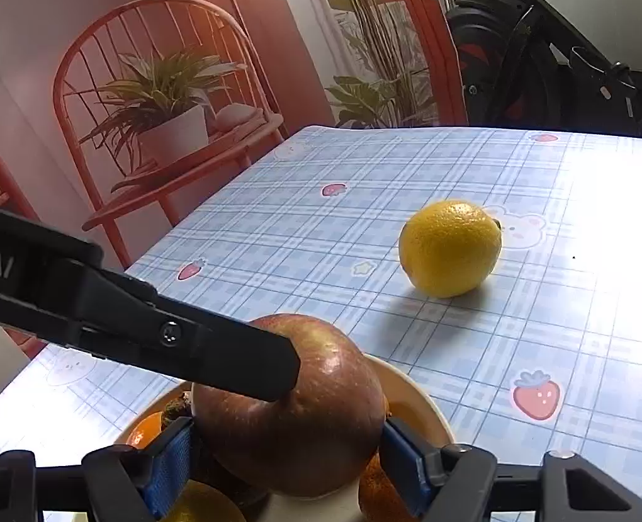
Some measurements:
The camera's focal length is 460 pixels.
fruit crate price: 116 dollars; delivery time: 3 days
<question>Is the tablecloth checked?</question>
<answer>Yes, the tablecloth has a checked pattern.</answer>
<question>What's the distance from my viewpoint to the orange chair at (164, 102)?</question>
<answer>84.3 centimetres, roughly.</answer>
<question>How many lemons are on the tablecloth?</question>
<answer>One lemon.</answer>
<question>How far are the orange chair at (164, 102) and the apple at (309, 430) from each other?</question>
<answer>roughly 85.4 centimetres</answer>
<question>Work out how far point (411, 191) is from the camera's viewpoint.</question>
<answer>Depth: 41.7 centimetres.</answer>
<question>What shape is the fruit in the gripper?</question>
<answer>The fruit in the gripper is round.</answer>
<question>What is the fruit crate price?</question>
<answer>The fruit crate price is 116 dollars.</answer>
